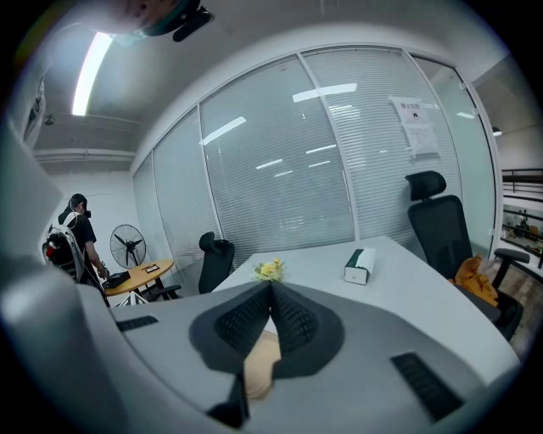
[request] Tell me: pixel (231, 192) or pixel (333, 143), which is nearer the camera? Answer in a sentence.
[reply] Of pixel (231, 192) and pixel (333, 143), the shallower in depth is pixel (333, 143).
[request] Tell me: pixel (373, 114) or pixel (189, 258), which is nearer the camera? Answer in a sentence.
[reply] Of pixel (373, 114) and pixel (189, 258), the shallower in depth is pixel (373, 114).
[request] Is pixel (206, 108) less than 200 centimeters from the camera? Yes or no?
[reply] Yes.
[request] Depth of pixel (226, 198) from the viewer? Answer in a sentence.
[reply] The z-distance from the camera to pixel (226, 198) is 104.1 centimeters.
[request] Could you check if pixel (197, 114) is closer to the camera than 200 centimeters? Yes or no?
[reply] Yes.
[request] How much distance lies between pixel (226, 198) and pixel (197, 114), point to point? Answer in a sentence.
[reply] Pixel (226, 198) and pixel (197, 114) are 103.1 centimeters apart.
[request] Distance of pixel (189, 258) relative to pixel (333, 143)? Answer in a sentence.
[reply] Pixel (333, 143) and pixel (189, 258) sit about 183.5 centimeters from each other.
